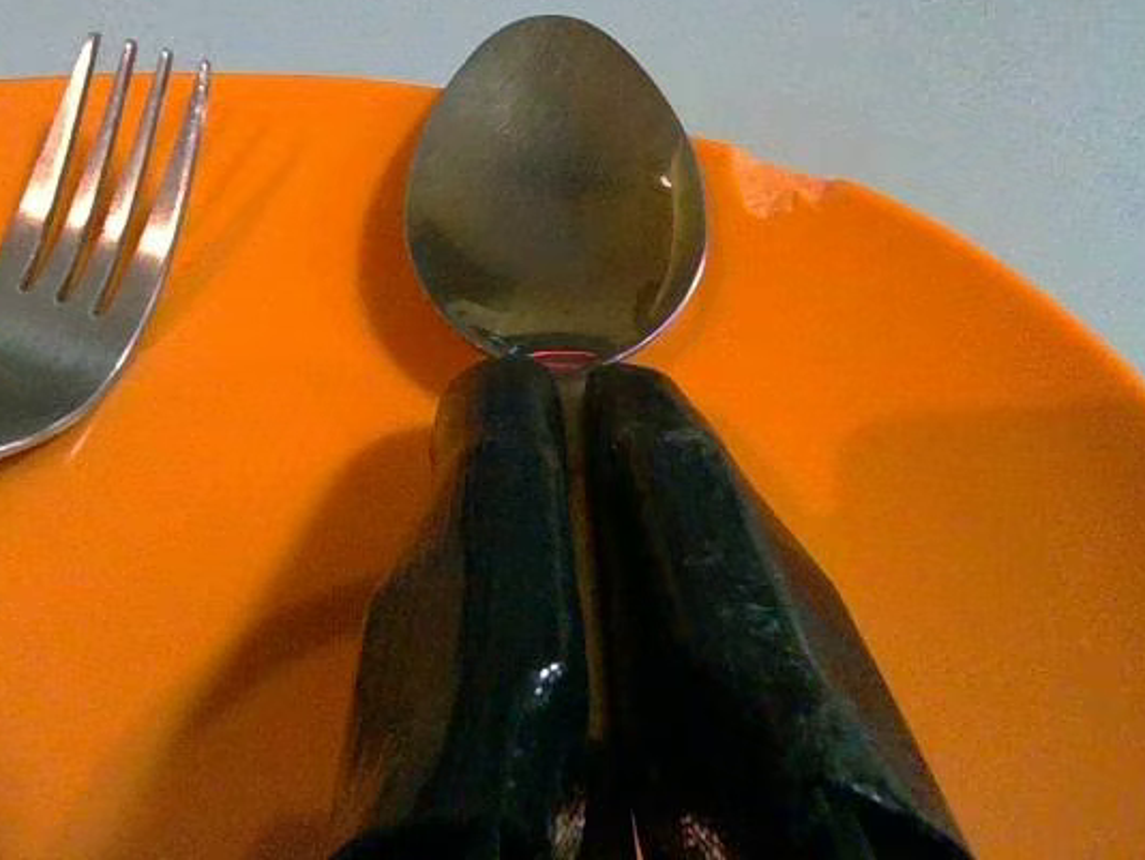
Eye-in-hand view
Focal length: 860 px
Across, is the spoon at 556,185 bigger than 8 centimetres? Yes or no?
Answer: No
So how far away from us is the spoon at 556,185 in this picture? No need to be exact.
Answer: 12 centimetres
